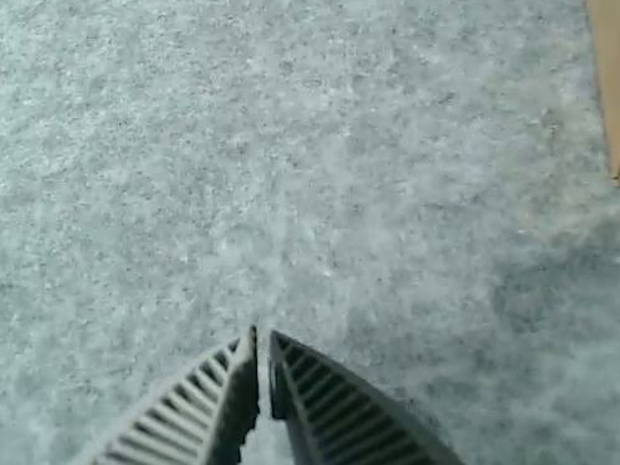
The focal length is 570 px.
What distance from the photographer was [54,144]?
0.193 meters

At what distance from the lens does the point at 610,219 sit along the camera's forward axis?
163mm

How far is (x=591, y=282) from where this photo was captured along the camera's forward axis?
156mm

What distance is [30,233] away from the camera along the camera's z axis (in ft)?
0.600

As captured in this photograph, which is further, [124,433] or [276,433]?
[276,433]

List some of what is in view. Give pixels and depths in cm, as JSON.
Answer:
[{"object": "fuzzy worktop", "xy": [294, 134], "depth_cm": 18.0}]

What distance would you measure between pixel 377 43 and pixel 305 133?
41 mm

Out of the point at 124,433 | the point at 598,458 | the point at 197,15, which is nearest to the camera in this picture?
the point at 124,433

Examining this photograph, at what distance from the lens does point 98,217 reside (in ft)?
0.594

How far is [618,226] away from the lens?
6.36 inches

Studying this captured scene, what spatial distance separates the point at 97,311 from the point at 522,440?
12.5cm

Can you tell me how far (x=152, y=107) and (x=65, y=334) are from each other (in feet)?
0.257

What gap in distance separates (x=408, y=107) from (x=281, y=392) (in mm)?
105

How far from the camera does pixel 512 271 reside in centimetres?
16.0

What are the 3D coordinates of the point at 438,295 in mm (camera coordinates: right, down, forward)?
(36, 17, 156)

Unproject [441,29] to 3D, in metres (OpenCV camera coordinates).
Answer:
(0.044, -0.068, 0.193)

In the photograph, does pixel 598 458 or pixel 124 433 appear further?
pixel 598 458

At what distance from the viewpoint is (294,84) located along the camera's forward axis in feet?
0.612
